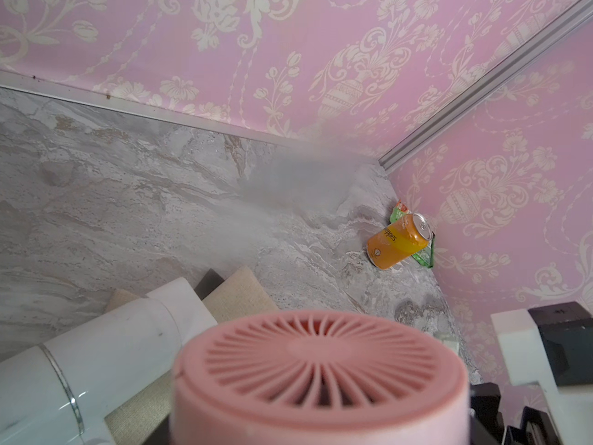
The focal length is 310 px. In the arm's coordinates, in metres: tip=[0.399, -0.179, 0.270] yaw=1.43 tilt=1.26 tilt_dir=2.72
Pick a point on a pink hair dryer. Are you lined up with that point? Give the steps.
Pink hair dryer: at (313, 383)
Where the gripper would land if lowered straight down: (318, 399)
Offset right in the picture ≈ -0.022 m
Offset up in the picture ≈ -0.003 m
Picture right, in the arm's axes = (cos(yaw), sin(yaw)) = (cos(1.43), sin(1.43)) = (0.140, 0.990)
Picture up, in the arm's axes = (-sin(yaw), cos(yaw)) = (-0.990, 0.140)
Move = offset right · picture right + offset up · picture up = -0.022 · (0.140, 0.990) + (-0.003) · (-0.990, 0.140) = (0.000, -0.022) m
New position = tip + move = (0.399, -0.179) + (0.000, -0.022) = (0.399, -0.201) m
Length of the move = √(0.000² + (-0.022)²) = 0.022 m
Lined up (within 0.02 m)? 0.022 ≥ 0.02, so no
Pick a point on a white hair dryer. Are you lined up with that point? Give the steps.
White hair dryer: at (41, 400)
Where the gripper would land if lowered straight down: (318, 399)
Offset right in the picture ≈ -0.062 m
Offset up in the picture ≈ 0.020 m
Picture right, in the arm's axes = (cos(yaw), sin(yaw)) = (cos(1.43), sin(1.43)) = (0.140, 0.990)
Picture up, in the arm's axes = (-sin(yaw), cos(yaw)) = (-0.990, 0.140)
Move = offset right · picture right + offset up · picture up = -0.062 · (0.140, 0.990) + 0.020 · (-0.990, 0.140) = (-0.028, -0.059) m
New position = tip + move = (0.399, -0.179) + (-0.028, -0.059) = (0.371, -0.238) m
Length of the move = √((-0.028)² + (-0.059)²) = 0.065 m
Lined up (within 0.02 m)? 0.065 ≥ 0.02, so no
